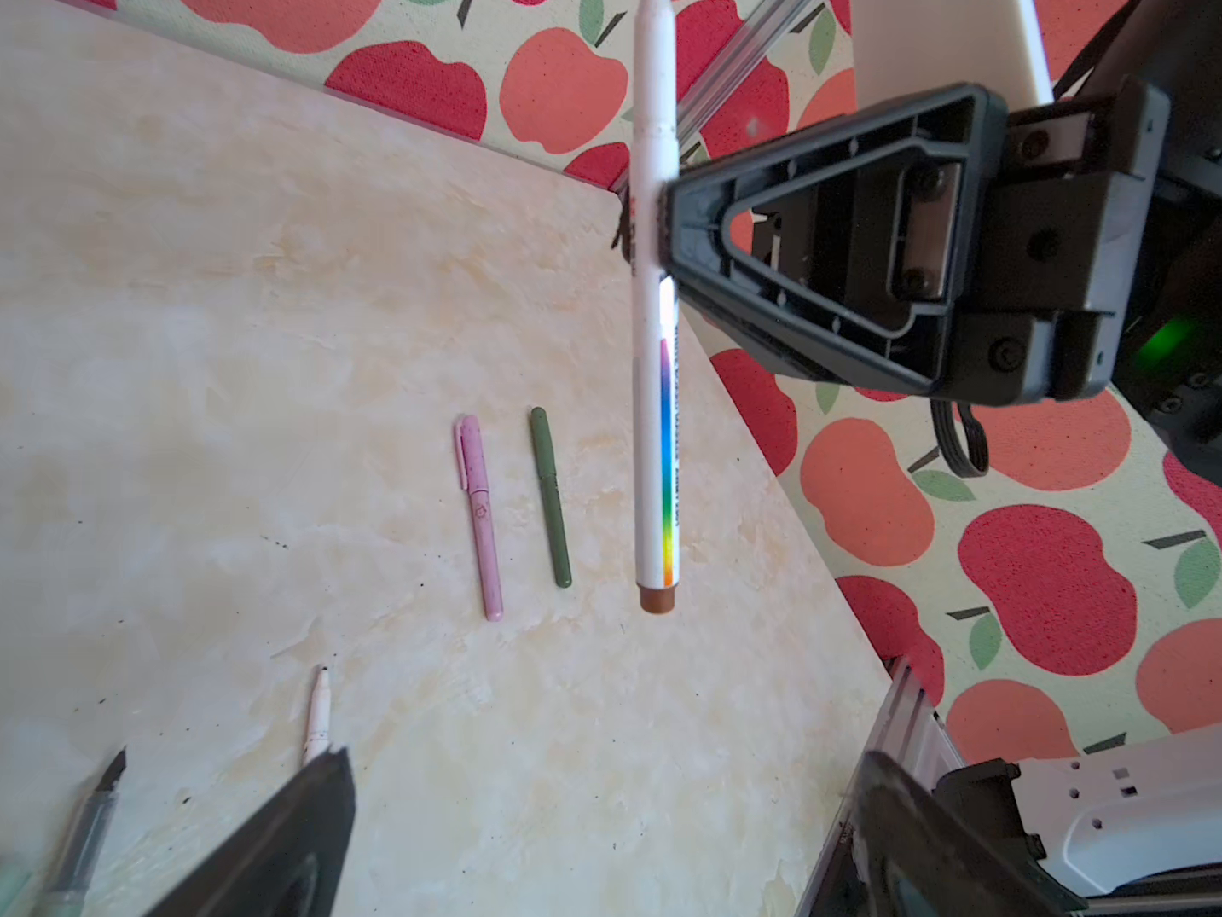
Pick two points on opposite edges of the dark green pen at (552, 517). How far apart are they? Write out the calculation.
True span: about 13.9 cm
Opposite edges: (536, 407), (563, 588)
Span in the image = sqrt((563 - 536)^2 + (588 - 407)^2) = 183 px
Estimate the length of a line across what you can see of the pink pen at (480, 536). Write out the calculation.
True span: about 13.5 cm
Opposite edges: (465, 416), (491, 620)
Span in the image = sqrt((491 - 465)^2 + (620 - 416)^2) = 206 px
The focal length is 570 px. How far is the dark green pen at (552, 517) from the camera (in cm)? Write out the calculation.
Depth = focal length * true span / span in the image = 570 * 13.9 / 183 = 43.3 cm
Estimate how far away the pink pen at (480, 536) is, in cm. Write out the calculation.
Depth = focal length * true span / span in the image = 570 * 13.5 / 206 = 37.4 cm
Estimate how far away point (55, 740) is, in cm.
20.8
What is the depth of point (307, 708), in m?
0.266
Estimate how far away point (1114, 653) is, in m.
0.613
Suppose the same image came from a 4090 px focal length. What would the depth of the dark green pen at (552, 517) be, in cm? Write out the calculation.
Depth = focal length * true span / span in the image = 4090 * 13.9 / 183 = 310.7 cm
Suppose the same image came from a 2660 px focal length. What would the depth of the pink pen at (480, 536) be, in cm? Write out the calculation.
Depth = focal length * true span / span in the image = 2660 * 13.5 / 206 = 174.3 cm
